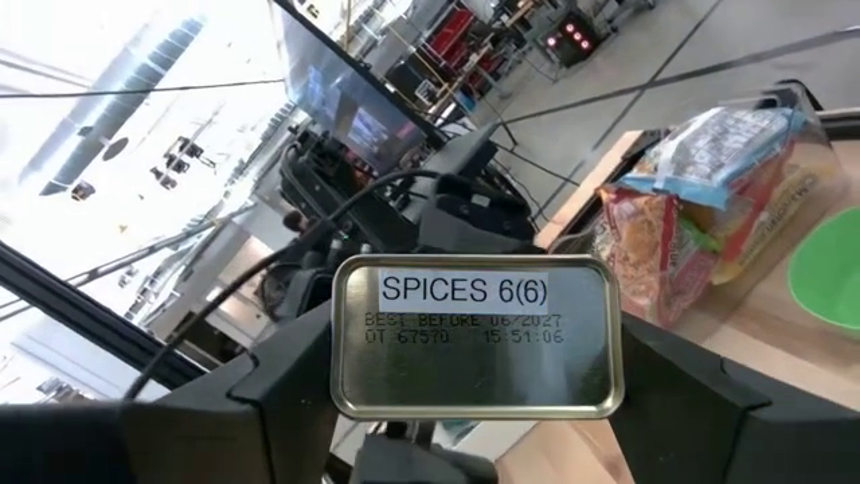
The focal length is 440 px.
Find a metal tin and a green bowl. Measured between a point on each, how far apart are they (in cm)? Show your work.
Metal tin: at (479, 335), depth ≈ 8.9 cm
Green bowl: at (825, 261), depth ≈ 33.8 cm
Difference across the image ≈ 29.8 cm
Depth difference = 33.8 - 8.9 = 24.9 cm
Straight-line distance = √(difference across the image² + depth difference²) = √(29.8² + 24.9²) = 38.8 cm
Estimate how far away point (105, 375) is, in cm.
344.7
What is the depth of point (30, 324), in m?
3.255
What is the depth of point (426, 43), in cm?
491.0
